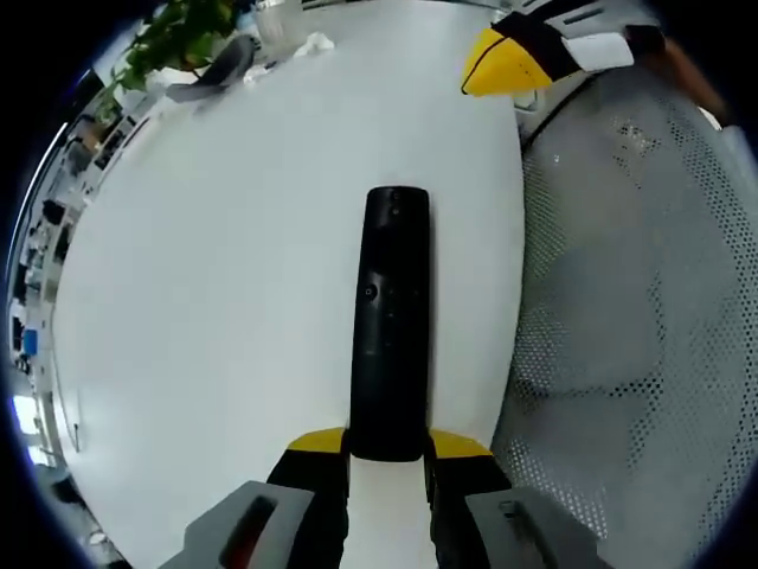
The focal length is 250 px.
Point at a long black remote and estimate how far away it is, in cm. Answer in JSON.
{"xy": [387, 432], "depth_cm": 10.6}
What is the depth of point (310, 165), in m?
0.167
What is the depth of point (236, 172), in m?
0.173
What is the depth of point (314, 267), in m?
0.148
